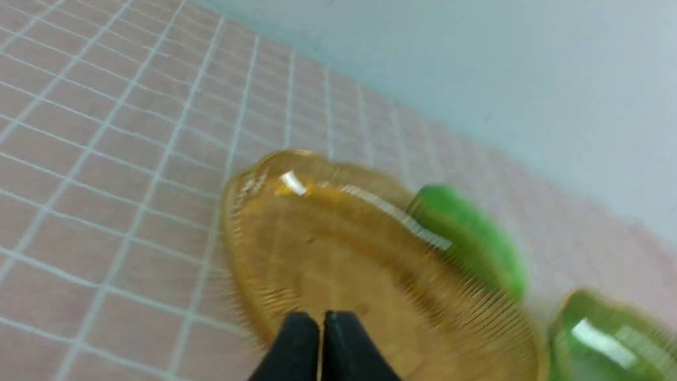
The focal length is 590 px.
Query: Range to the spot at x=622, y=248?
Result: About 30.2in.
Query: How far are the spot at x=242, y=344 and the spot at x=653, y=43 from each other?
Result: About 26.4in.
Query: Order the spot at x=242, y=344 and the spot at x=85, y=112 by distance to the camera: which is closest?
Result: The spot at x=242, y=344.
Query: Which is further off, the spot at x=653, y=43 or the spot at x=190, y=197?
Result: The spot at x=653, y=43.
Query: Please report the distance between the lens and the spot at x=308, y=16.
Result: About 28.4in.
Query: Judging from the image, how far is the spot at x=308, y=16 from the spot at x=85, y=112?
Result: About 14.3in.
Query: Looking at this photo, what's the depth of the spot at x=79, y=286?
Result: About 11.8in.
